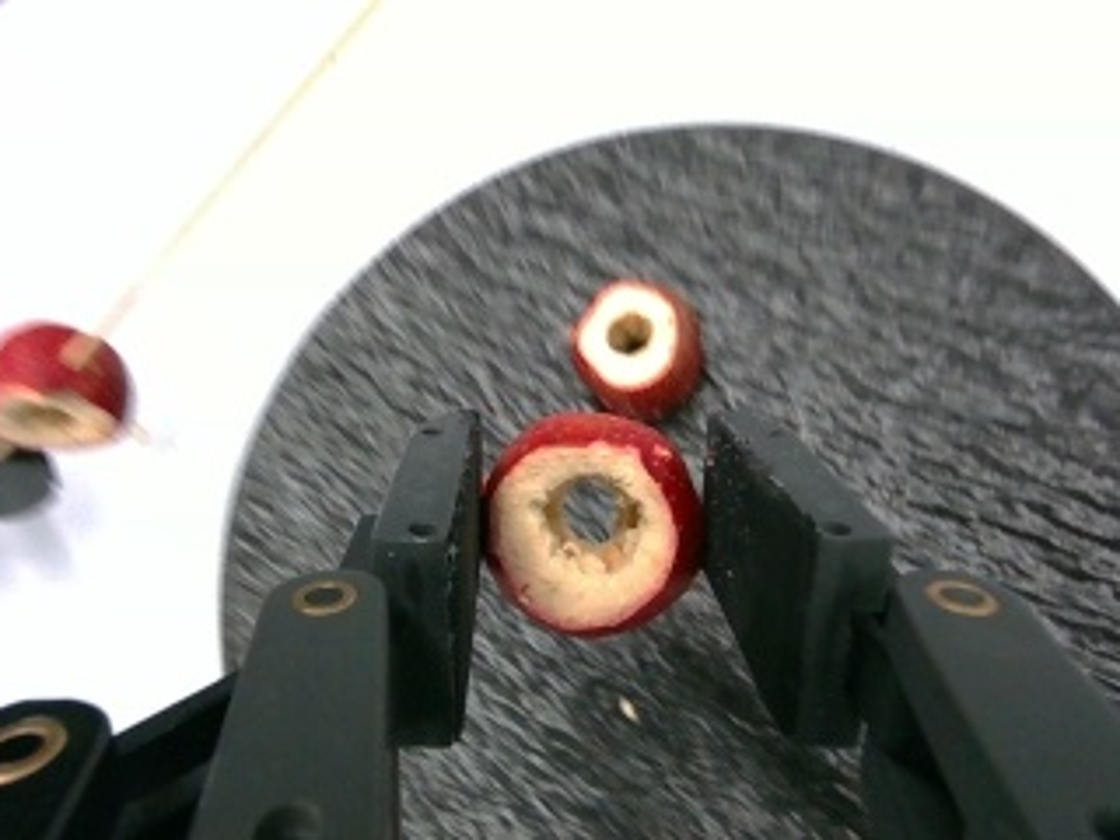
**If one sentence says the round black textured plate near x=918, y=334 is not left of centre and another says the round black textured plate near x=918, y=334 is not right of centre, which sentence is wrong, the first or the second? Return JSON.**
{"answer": "the second"}

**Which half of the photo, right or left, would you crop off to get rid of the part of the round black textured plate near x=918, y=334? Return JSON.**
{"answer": "right"}

